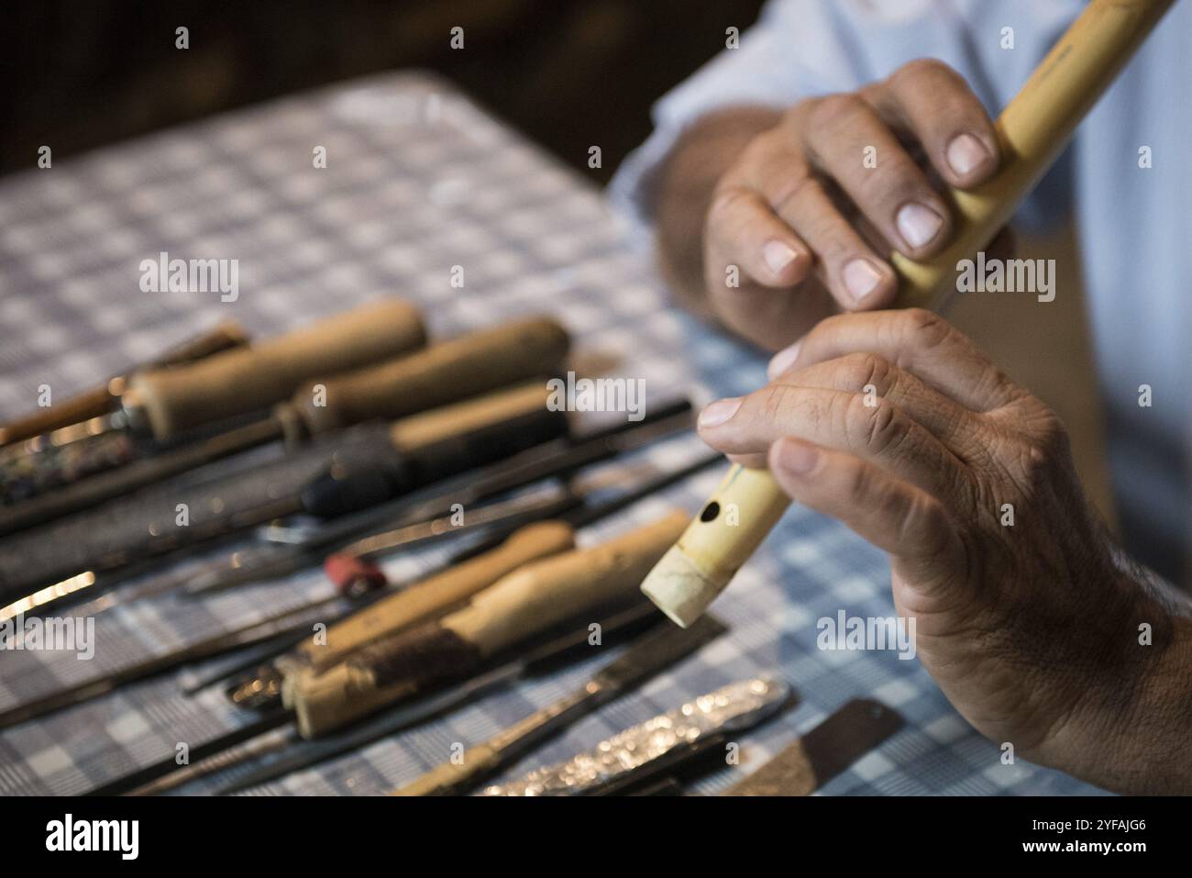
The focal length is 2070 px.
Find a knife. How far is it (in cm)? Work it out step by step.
Position in the image: (567, 709)
Edge pixels: (394, 794), (716, 620)
Apparent size = √((716 - 394)² + (794 - 620)²) = 366 px
Physical size ≈ 9.5 cm
Distance = focal length · physical size / apparent size = 2070 · 9.5 / 366 = 53.7 cm
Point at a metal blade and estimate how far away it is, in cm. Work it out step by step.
Position in the image: (195, 755)
Edge pixels: (83, 794), (289, 715)
Apparent size = √((289 - 83)² + (794 - 715)²) = 221 px
Physical size ≈ 5.6 cm
Distance = focal length · physical size / apparent size = 2070 · 5.6 / 221 = 52.5 cm
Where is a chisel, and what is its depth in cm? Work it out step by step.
Position in the image: (460, 644)
Edge pixels: (93, 793), (679, 525)
Apparent size = √((679 - 93)² + (793 - 525)²) = 644 px
Physical size ≈ 17.0 cm
Distance = focal length · physical size / apparent size = 2070 · 17.0 / 644 = 54.6 cm
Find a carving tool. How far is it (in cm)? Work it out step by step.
Position in the image: (358, 598)
Edge pixels: (0, 723), (710, 455)
Apparent size = √((710 - 0)² + (723 - 455)²) = 759 px
Physical size ≈ 20.8 cm
Distance = focal length · physical size / apparent size = 2070 · 20.8 / 759 = 56.7 cm
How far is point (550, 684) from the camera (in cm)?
54.9
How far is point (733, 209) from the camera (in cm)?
56.9
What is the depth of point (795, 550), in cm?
59.5
